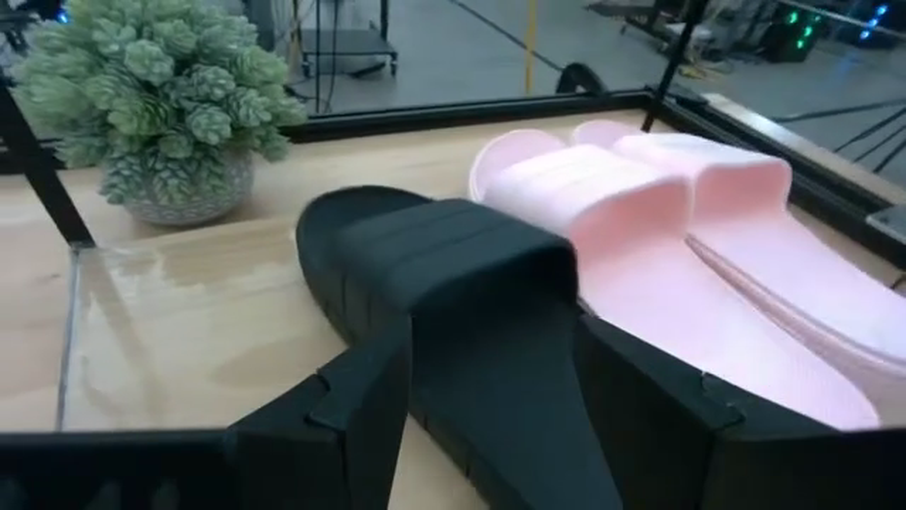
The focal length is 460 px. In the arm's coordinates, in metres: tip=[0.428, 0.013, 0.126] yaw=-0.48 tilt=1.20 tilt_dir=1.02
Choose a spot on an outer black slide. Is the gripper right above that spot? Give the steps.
Outer black slide: pixel (435, 264)
Going straight down, the gripper lands at: (452, 458)
Error right in the image ≈ -0.013 m
Error up in the image ≈ 0.053 m
Image right, in the arm's axes = (cos(yaw), sin(yaw)) = (cos(-0.48), sin(-0.48)) = (0.887, -0.462)
Image up, in the arm's axes = (-sin(yaw), cos(yaw)) = (0.462, 0.887)
Move = error right × image right + error up × image up = -0.013 × (0.887, -0.462) + 0.053 × (0.462, 0.887) = (0.013, 0.053) m
Target = tip + move = (0.428, 0.013) + (0.013, 0.053) = (0.441, 0.066) m
Length of the move = √(0.013² + 0.053²) = 0.055 m
Lined up (within 0.02 m)? 0.055 ≥ 0.02, so no
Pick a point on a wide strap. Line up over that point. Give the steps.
Wide strap: pixel (548, 189)
Going straight down, the gripper lands at: (452, 458)
Error right in the image ≈ 0.043 m
Error up in the image ≈ 0.130 m
Image right, in the arm's axes = (cos(yaw), sin(yaw)) = (cos(-0.48), sin(-0.48)) = (0.887, -0.462)
Image up, in the arm's axes = (-sin(yaw), cos(yaw)) = (0.462, 0.887)
Move = error right × image right + error up × image up = 0.043 × (0.887, -0.462) + 0.130 × (0.462, 0.887) = (0.098, 0.095) m
Target = tip + move = (0.428, 0.013) + (0.098, 0.095) = (0.526, 0.108) m
Length of the move = √(0.098² + 0.095²) = 0.136 m
Lined up before the move (within 0.02 m)? 0.136 ≥ 0.02, so no
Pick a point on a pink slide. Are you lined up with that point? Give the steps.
Pink slide: pixel (841, 312)
Going straight down, the gripper lands at: (452, 458)
Error right in the image ≈ 0.191 m
Error up in the image ≈ 0.083 m
Image right, in the arm's axes = (cos(yaw), sin(yaw)) = (cos(-0.48), sin(-0.48)) = (0.887, -0.462)
Image up, in the arm's axes = (-sin(yaw), cos(yaw)) = (0.462, 0.887)
Move = error right × image right + error up × image up = 0.191 × (0.887, -0.462) + 0.083 × (0.462, 0.887) = (0.208, -0.015) m
Target = tip + move = (0.428, 0.013) + (0.208, -0.015) = (0.636, -0.002) m
Length of the move = √(0.208² + (-0.015)²) = 0.209 m
Lined up (within 0.02 m)? 0.209 ≥ 0.02, so no
